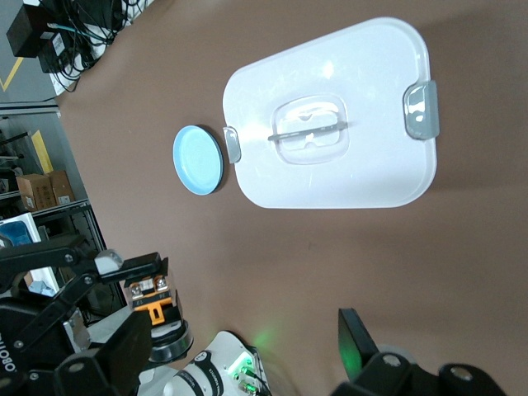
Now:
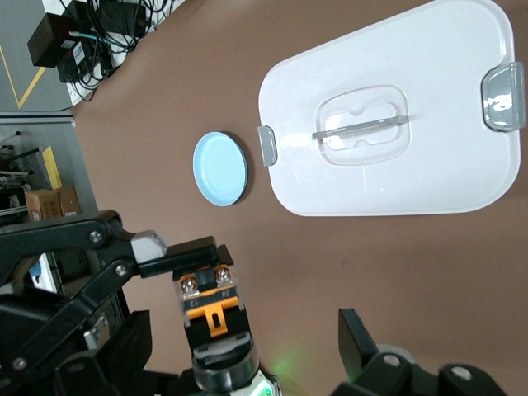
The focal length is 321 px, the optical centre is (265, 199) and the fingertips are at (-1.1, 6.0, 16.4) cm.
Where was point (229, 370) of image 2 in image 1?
[169, 347]
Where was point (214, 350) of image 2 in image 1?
[155, 333]
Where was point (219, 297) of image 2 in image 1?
[157, 298]
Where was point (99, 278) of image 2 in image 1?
[72, 286]
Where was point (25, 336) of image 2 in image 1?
[22, 325]
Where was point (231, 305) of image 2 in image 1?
[167, 303]
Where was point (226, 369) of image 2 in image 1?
[166, 346]
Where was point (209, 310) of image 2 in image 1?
[150, 307]
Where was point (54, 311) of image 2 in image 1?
[42, 308]
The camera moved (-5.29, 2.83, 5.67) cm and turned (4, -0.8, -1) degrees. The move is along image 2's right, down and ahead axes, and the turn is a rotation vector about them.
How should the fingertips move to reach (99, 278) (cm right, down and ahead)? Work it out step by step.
Match in image 1: (72, 286)
Lens distortion: too large to triangulate
Estimated depth: about 15.0 cm
Right of the camera = (x - centre x) * depth / focal length = (99 - 265) * 15.0 / 321 = -7.8 cm
Down from the camera = (y - centre y) * depth / focal length = (278 - 199) * 15.0 / 321 = 3.7 cm
Offset = (right, down, depth) - fingertips = (-7.8, 3.7, 15.0) - (-1.1, 6.0, 16.4) = (-6.7, -2.3, -1.4) cm
Between the fingers? no
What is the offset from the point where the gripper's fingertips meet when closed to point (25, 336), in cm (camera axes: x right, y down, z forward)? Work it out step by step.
Match in image 1: (22, 325)
Lens distortion: too large to triangulate
Estimated depth: about 14.5 cm
Right of the camera: about -11.0 cm
Down from the camera: about 6.3 cm
Offset = (right, down, depth) - fingertips = (-11.0, 6.3, 14.5) - (-1.1, 6.0, 16.4) = (-9.9, 0.3, -1.9) cm
Between the fingers? no
